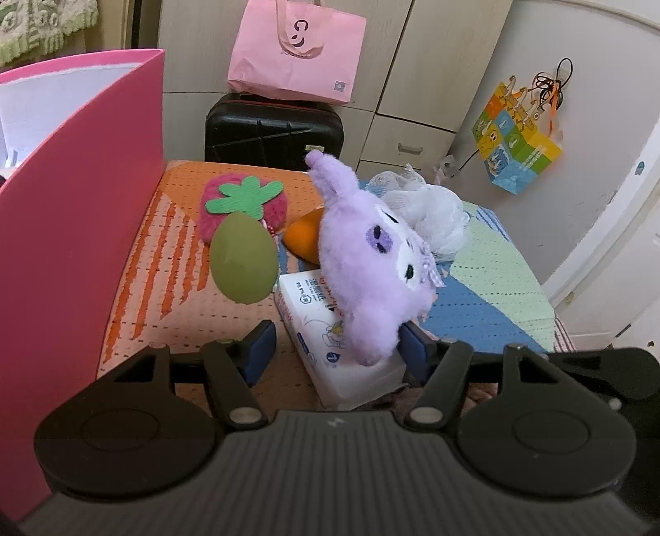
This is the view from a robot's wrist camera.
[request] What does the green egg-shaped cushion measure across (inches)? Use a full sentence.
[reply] The green egg-shaped cushion has a width of 1.5 inches.
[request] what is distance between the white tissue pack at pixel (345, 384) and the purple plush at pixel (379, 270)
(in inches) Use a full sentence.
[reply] The distance separating the white tissue pack at pixel (345, 384) and the purple plush at pixel (379, 270) is roughly 2.1 inches.
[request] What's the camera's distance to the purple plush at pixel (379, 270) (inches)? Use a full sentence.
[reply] The range from the camera to the purple plush at pixel (379, 270) is 5.0 inches.
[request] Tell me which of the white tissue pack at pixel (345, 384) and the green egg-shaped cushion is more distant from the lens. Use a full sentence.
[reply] Seen from the camera, of the white tissue pack at pixel (345, 384) and the green egg-shaped cushion the further one is the green egg-shaped cushion.
